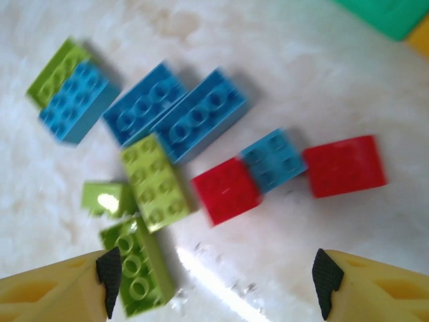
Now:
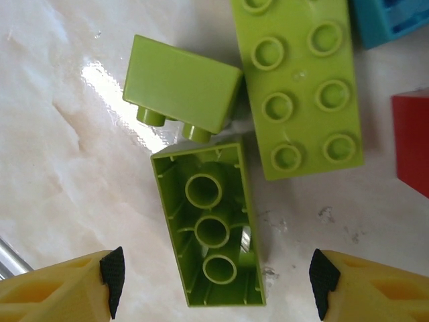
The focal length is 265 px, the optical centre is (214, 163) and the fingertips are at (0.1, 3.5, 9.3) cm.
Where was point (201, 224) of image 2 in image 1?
[125, 264]
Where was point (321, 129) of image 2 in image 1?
[164, 201]
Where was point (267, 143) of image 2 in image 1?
[145, 213]
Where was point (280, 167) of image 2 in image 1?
[153, 223]
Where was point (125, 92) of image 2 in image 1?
[82, 204]
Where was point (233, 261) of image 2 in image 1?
[145, 284]
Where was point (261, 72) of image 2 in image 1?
[136, 183]
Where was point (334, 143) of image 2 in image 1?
[171, 206]
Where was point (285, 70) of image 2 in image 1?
[145, 180]
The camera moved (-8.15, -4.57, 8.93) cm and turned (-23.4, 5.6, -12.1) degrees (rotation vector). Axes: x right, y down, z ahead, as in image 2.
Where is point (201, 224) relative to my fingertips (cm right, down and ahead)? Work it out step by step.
Match in image 1: (125, 264)
Lens distortion: small
Without the rotation = (125, 264) rotated by (23.4, -5.6, 12.1) degrees = (93, 131)
Parallax in x = 93 - 201 = -108 px
Pixels from centre = 93 - 214 = -121 px
Depth = (focal length * move right - pixels from centre * move ahead) / parallax = (265 * (-8.15) - (-121) * 8.93) / (-108) = (-2159.75 - (-1080.53)) / (-108) = -1079.22 / (-108) = 10.0 cm
Right of the camera = (x - centre x) * depth / focal length = (201 - 214) * 10.0 / 265 = -0.5 cm
Down from the camera = (y - centre y) * depth / focal length = (224 - 163) * 10.0 / 265 = 2.3 cm
From the fingertips = (right, down, depth) - fingertips = (-0.5, 2.3, 10.0) - (0.1, 3.5, 9.3) = (-0.6, -1.2, 0.7) cm
Between the fingers? maybe
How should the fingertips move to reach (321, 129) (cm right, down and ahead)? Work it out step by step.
Match in image 1: (164, 201)
Lens distortion: small
Without the rotation = (164, 201) rotated by (23.4, -5.6, 12.1) degrees = (139, 76)
Parallax in x = 139 - 321 = -182 px
Pixels from centre = 139 - 214 = -75 px
Depth = (focal length * move right - pixels from centre * move ahead) / parallax = (265 * (-8.15) - (-75) * 8.93) / (-182) = (-2159.75 - (-669.75)) / (-182) = -1490 / (-182) = 8.2 cm
Right of the camera = (x - centre x) * depth / focal length = (321 - 214) * 8.2 / 265 = 3.3 cm
Down from the camera = (y - centre y) * depth / focal length = (129 - 163) * 8.2 / 265 = -1.1 cm
From the fingertips = (right, down, depth) - fingertips = (3.3, -1.1, 8.2) - (0.1, 3.5, 9.3) = (3.2, -4.6, -1.1) cm
Between the fingers? no
